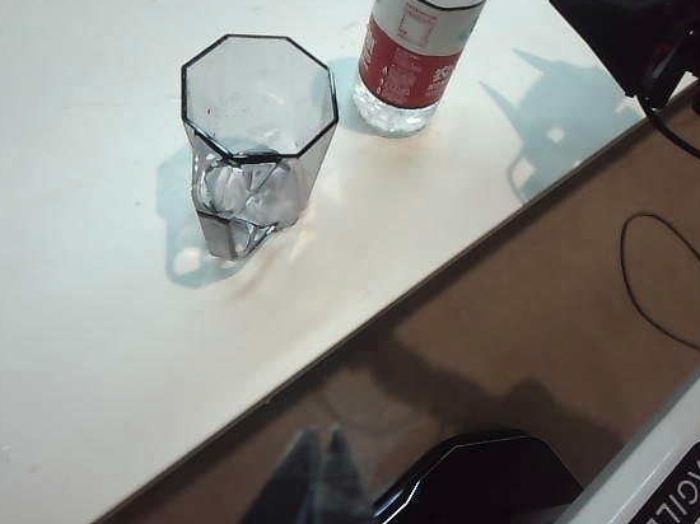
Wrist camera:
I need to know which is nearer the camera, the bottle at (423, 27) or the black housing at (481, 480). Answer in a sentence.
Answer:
Between the bottle at (423, 27) and the black housing at (481, 480), the one closer to the camera is the bottle.
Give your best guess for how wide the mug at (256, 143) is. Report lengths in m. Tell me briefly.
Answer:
The breadth of the mug at (256, 143) is about 0.070 meters.
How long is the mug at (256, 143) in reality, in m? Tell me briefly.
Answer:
The length of the mug at (256, 143) is about 0.115 meters.
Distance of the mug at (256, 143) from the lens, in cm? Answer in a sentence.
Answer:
Looking through the camera, the mug at (256, 143) is about 39.9 centimeters away.
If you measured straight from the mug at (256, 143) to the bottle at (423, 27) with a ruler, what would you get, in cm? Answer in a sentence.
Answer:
As the crow flies, the mug at (256, 143) to the bottle at (423, 27) is 14.2 centimeters.
